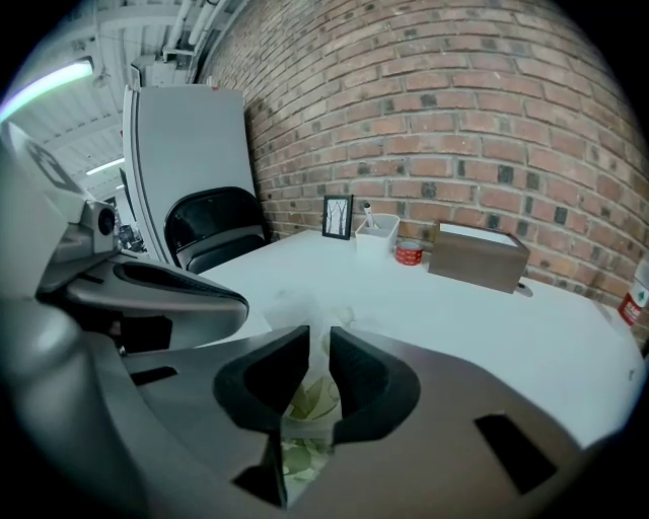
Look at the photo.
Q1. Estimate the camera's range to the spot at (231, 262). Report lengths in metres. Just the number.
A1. 0.449

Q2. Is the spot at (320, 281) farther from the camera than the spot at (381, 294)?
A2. Yes.

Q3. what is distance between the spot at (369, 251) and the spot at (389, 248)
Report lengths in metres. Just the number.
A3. 0.053

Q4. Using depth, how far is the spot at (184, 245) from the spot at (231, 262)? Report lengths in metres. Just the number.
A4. 0.259

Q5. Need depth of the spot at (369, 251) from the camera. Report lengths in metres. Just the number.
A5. 0.376

